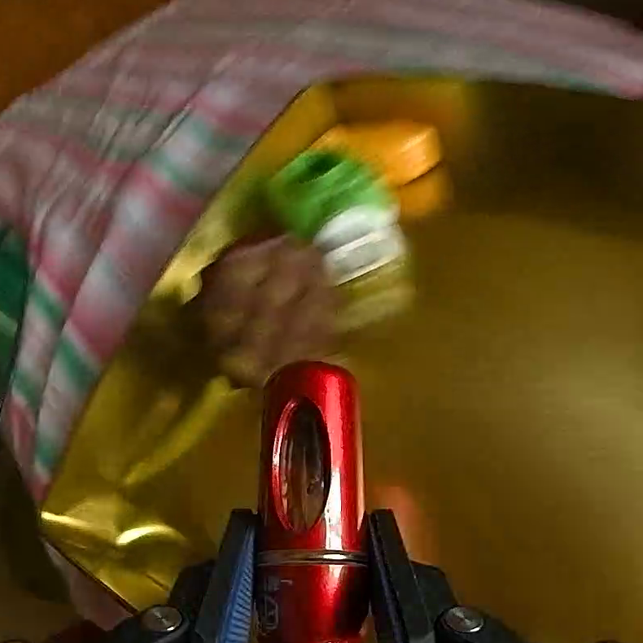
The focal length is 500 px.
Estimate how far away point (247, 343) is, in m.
0.179
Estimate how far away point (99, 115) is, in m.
0.444
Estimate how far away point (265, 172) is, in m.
0.242
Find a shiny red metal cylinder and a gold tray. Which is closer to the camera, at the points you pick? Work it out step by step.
Shiny red metal cylinder: pixel (310, 562), depth ≈ 10.5 cm
Gold tray: pixel (608, 423), depth ≈ 17.0 cm
Compare the depths: 10.5 < 17.0
Answer: shiny red metal cylinder
